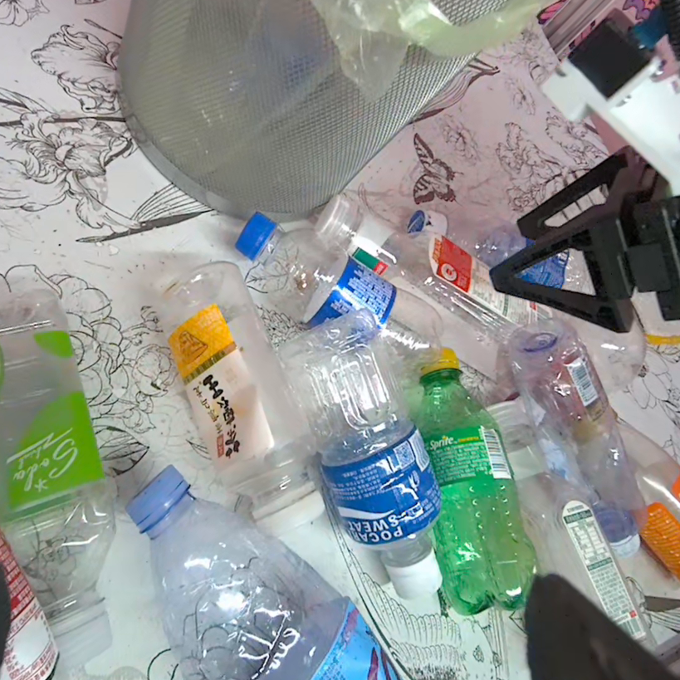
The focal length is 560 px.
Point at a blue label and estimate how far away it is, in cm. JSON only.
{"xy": [382, 490], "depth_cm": 32.0}
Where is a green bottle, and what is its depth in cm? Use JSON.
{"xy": [481, 541], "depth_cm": 33.8}
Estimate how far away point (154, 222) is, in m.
0.400
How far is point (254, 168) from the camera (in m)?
0.390
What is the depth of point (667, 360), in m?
0.606
